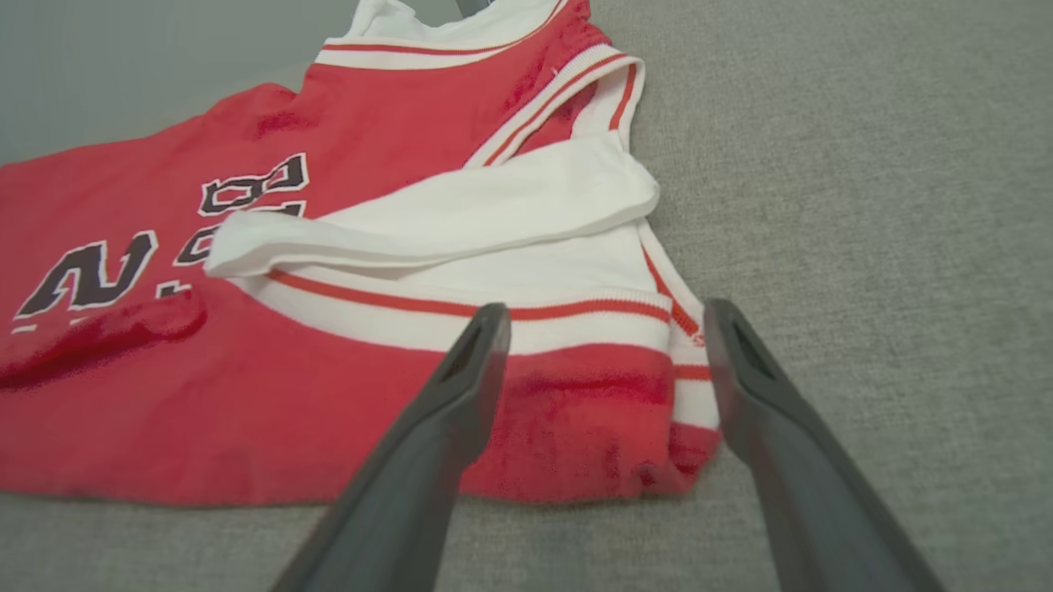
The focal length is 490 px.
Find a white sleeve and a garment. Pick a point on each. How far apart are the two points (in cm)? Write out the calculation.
White sleeve: at (570, 190), depth ≈ 15.4 cm
Garment: at (162, 384), depth ≈ 16.0 cm
Offset across the image ≈ 15.0 cm
Depth offset = 16.0 − 15.4 = 0.6 cm
Total distance = √(offset across the image² + depth offset²) = √(15.0² + 0.6²) = 15.0 cm
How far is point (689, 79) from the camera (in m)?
0.206
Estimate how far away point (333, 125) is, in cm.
23.5
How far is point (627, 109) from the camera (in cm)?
19.2
